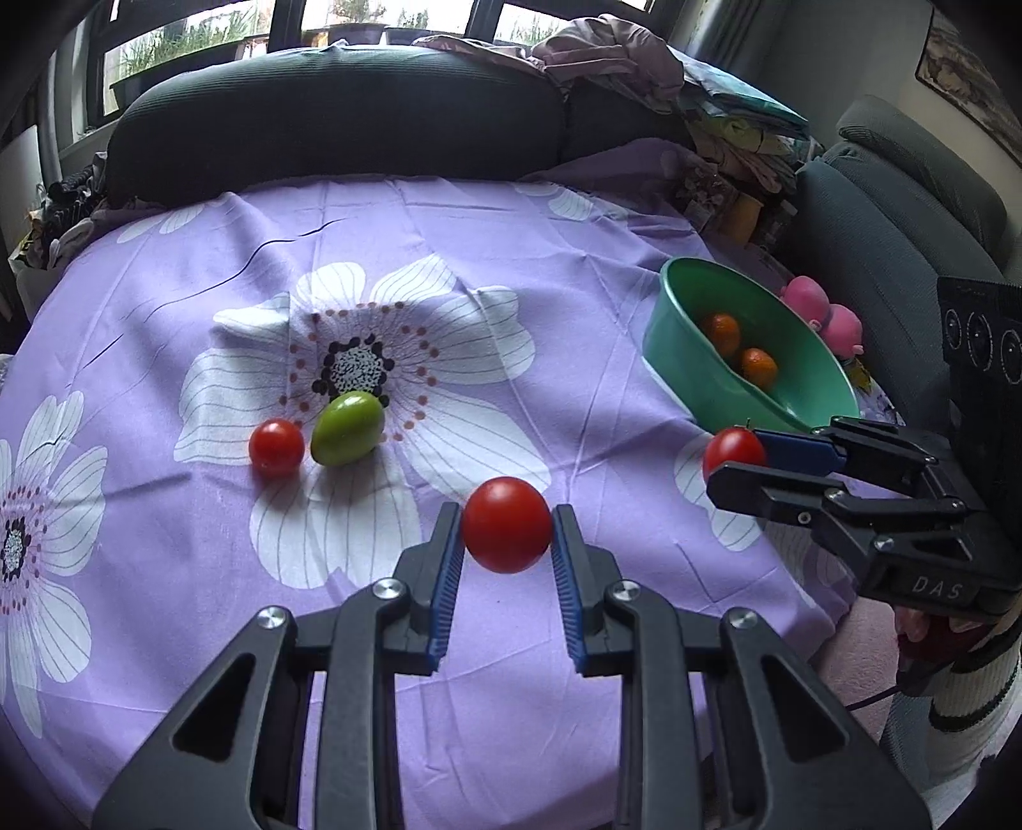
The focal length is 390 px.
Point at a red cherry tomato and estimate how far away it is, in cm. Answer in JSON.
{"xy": [505, 520], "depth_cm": 10.5}
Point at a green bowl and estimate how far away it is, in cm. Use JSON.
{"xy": [810, 390], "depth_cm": 29.2}
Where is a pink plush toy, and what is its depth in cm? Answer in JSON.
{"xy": [835, 324], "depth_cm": 48.1}
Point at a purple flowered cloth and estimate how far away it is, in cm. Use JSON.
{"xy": [491, 312], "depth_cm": 25.9}
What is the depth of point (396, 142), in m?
0.435
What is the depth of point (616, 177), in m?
0.555
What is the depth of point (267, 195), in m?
0.359
